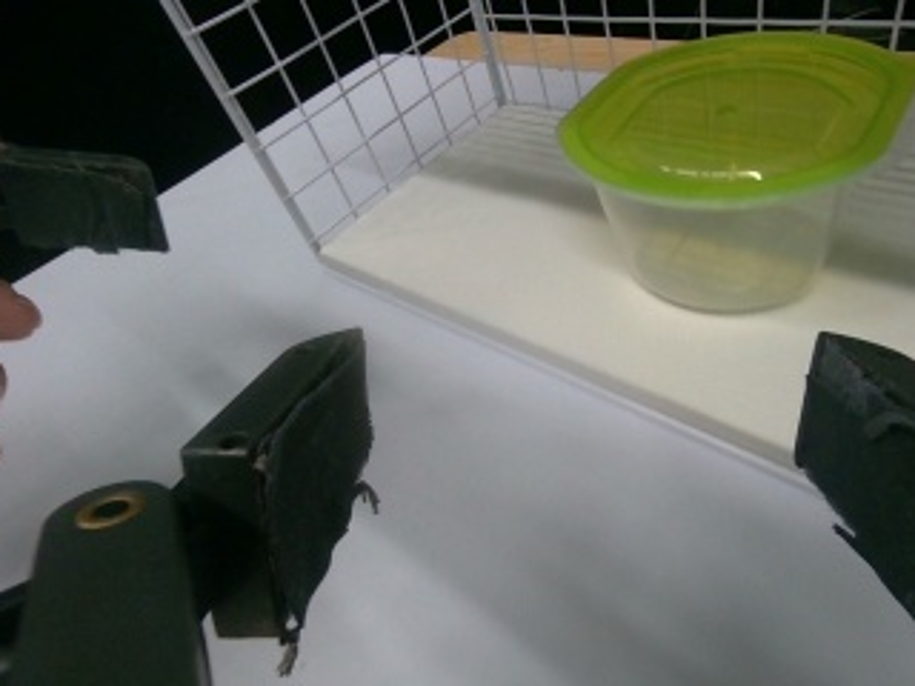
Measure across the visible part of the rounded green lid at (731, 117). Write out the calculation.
Actual size ≈ 10.2 cm
Endpoints: (561, 128), (906, 107)
Size in the image = sqrt((906 - 561)^2 + (128 - 107)^2) = 346 px
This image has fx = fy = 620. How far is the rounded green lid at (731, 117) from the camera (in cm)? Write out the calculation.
Depth = focal length * actual size / size in the image = 620 * 10.2 / 346 = 18.3 cm
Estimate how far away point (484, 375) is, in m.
0.25
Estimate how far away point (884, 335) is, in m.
0.20
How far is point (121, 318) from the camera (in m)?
0.34
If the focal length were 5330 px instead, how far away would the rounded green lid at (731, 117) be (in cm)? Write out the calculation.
Depth = focal length * actual size / size in the image = 5330 * 10.2 / 346 = 157.1 cm
